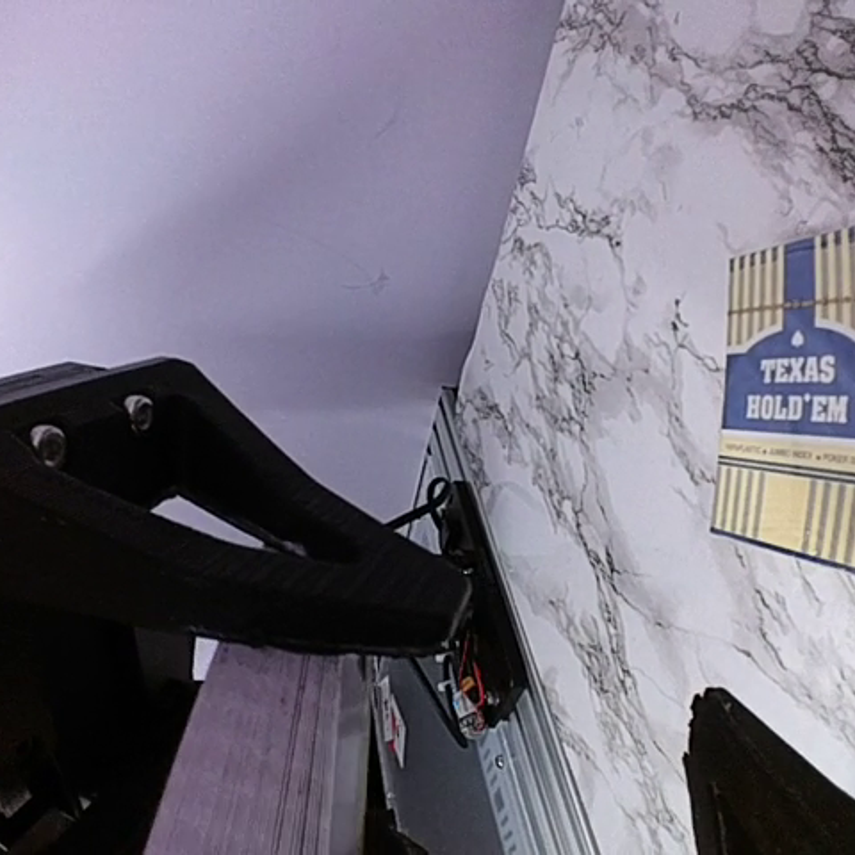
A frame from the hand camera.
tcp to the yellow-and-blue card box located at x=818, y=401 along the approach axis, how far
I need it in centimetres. 7.3cm
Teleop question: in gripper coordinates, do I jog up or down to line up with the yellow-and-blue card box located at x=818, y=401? up
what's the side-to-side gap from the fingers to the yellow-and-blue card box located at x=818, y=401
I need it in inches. right 3.6in
